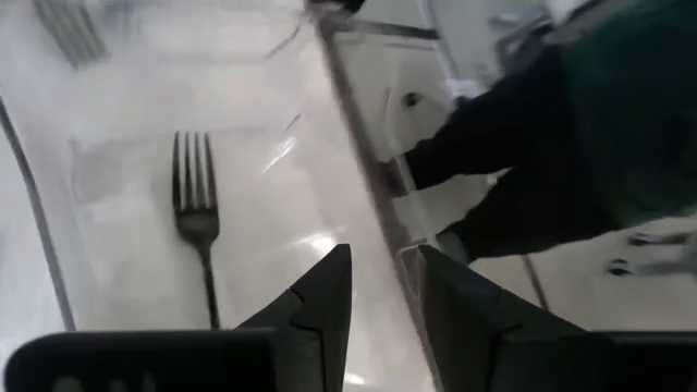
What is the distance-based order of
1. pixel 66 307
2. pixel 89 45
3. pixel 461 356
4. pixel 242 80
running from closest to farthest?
pixel 461 356 < pixel 66 307 < pixel 89 45 < pixel 242 80

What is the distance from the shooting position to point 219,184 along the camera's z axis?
252mm

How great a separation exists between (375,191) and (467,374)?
0.270 m

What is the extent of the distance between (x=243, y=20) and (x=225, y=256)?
7.97 inches

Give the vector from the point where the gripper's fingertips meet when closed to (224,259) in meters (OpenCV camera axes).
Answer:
(-0.096, 0.022, 0.129)

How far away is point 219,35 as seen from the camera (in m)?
0.284

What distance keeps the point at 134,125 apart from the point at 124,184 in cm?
4.1

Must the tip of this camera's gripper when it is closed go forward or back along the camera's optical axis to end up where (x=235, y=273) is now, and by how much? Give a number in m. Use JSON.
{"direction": "forward", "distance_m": 0.131}

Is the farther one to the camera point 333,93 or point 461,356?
point 333,93

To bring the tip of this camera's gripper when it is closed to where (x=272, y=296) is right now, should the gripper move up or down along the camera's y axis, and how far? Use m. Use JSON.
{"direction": "down", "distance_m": 0.051}

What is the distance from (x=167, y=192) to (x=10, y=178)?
75 millimetres

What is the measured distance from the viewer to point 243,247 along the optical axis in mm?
249

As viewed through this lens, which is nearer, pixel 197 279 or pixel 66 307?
pixel 66 307

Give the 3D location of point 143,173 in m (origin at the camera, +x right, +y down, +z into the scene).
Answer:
(-0.134, -0.016, 0.225)

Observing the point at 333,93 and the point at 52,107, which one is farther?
the point at 333,93

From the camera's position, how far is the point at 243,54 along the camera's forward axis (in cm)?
29.3

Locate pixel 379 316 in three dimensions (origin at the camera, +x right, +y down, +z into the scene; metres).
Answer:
(0.024, 0.100, 0.300)

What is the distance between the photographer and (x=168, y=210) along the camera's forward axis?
0.745 ft

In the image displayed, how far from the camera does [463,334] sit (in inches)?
2.83

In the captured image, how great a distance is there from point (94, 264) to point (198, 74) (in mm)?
150

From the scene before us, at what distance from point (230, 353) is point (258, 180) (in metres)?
0.245

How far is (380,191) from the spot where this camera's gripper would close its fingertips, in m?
0.232

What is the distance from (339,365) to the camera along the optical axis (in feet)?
0.257

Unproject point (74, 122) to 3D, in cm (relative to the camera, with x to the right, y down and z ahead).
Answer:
(-16.6, -4.6, 20.9)

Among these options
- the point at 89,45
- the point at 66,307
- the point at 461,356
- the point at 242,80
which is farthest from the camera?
the point at 242,80

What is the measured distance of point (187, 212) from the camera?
229mm

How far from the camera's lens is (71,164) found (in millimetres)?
203
